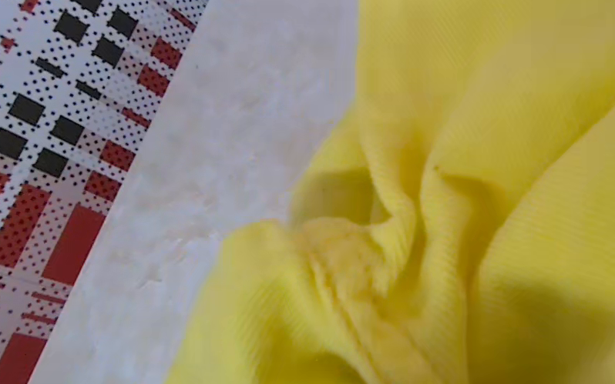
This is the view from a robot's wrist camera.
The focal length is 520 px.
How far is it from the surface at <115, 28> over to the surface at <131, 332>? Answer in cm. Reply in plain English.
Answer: Straight-line distance, the surface at <115, 28> to the surface at <131, 332>: 31.5 centimeters.
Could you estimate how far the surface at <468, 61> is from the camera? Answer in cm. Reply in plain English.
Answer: From where the picture was taken, the surface at <468, 61> is about 13.4 centimeters away.
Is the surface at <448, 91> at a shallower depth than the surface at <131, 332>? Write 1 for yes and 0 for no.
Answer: 1
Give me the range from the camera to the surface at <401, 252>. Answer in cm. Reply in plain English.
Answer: By my estimate, the surface at <401, 252> is 11.2 centimeters from the camera.
